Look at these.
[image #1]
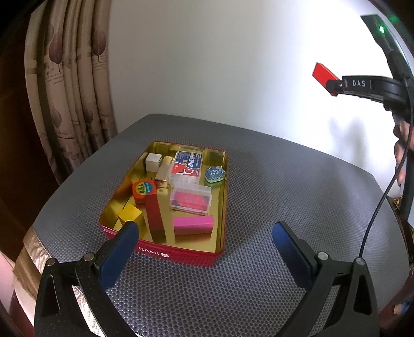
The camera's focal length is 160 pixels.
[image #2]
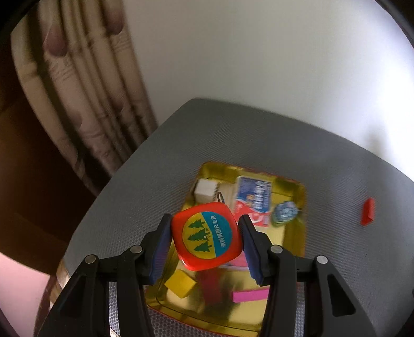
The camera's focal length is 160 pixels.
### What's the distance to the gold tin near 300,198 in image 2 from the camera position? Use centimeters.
About 23.2cm.

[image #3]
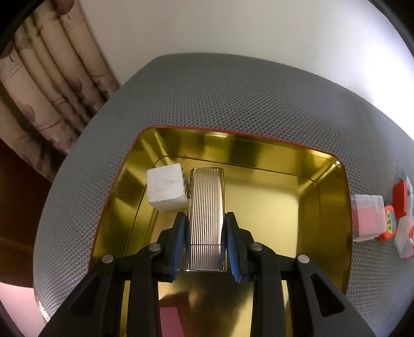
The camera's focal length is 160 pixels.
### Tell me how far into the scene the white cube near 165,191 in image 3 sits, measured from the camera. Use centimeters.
About 12.6cm.

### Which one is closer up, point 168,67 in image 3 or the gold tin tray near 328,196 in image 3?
The gold tin tray near 328,196 in image 3.

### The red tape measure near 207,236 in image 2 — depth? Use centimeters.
About 9.5cm.

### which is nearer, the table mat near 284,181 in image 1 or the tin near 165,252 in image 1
The tin.

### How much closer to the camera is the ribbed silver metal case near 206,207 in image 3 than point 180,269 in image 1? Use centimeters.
7.8cm.

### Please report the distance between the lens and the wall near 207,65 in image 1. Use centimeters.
About 49.6cm.

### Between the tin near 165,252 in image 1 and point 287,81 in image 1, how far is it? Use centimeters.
About 64.0cm.

